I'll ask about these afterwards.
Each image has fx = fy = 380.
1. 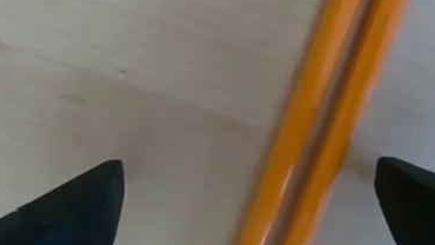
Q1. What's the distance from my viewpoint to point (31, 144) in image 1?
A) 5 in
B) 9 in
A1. A

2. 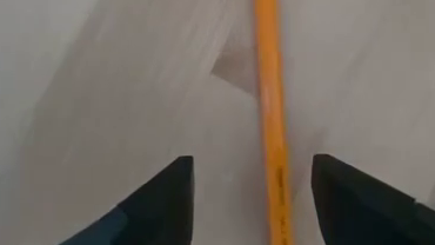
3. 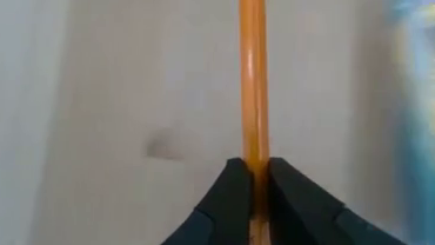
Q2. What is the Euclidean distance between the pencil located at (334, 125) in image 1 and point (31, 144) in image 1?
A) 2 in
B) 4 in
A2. B

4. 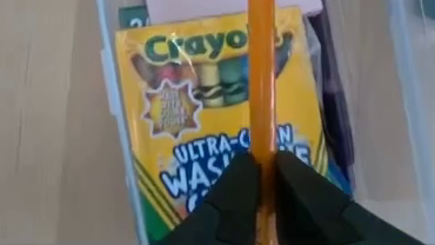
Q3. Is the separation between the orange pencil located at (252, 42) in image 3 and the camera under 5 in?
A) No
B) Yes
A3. B

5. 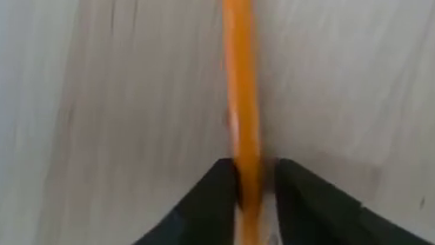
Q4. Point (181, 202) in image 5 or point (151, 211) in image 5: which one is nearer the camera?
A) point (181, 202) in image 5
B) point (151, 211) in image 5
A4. A

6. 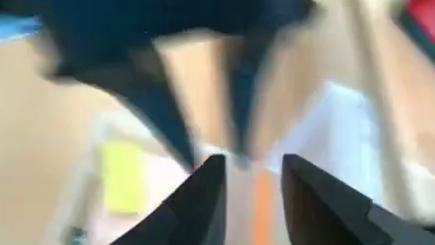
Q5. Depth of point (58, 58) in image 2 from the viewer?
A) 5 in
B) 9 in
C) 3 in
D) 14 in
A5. A

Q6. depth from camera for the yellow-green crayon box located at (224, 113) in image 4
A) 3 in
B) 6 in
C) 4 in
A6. B

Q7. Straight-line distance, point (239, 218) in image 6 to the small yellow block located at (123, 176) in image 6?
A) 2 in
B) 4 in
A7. B

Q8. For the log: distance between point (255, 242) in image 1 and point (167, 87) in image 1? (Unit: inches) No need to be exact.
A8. 2 in

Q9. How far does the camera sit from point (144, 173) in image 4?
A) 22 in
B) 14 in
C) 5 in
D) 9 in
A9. C

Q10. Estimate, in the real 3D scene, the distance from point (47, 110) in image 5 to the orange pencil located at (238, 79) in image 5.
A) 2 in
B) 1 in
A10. A

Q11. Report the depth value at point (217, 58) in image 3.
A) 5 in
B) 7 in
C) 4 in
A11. B

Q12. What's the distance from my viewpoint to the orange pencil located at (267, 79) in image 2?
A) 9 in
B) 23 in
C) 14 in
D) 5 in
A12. D

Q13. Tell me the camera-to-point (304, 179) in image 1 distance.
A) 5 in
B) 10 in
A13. A

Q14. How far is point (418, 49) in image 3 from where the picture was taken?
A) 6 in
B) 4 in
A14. A

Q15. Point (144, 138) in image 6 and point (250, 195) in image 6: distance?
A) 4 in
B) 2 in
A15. A

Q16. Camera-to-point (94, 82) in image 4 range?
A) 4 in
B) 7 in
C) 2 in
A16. B

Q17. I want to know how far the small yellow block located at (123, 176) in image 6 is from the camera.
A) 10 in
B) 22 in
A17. A

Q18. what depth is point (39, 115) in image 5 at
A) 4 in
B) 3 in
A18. A

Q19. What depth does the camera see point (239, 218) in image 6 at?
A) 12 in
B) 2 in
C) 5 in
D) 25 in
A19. A

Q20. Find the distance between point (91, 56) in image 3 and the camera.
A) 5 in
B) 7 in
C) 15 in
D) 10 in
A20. B

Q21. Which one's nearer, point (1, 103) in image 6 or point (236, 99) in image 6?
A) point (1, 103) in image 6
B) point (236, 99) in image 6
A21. B

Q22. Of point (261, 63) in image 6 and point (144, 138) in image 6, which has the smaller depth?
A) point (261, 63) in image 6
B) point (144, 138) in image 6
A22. A

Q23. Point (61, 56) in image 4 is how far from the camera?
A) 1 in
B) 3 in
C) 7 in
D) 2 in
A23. C

